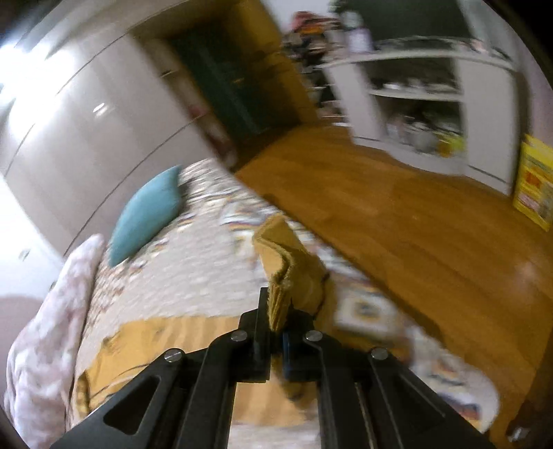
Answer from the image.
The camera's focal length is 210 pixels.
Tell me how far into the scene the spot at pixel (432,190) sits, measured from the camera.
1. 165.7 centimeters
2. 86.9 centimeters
2
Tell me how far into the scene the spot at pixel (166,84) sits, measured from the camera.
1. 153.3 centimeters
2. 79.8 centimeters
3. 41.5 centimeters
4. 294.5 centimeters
1
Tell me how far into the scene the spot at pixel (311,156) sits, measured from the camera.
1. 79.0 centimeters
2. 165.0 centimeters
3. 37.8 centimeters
2
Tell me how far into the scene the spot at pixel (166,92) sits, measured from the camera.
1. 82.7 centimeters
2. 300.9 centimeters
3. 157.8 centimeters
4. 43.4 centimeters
3
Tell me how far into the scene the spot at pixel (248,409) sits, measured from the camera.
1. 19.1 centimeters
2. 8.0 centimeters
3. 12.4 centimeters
1
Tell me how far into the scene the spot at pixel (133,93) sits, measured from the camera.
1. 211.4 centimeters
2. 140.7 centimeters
2
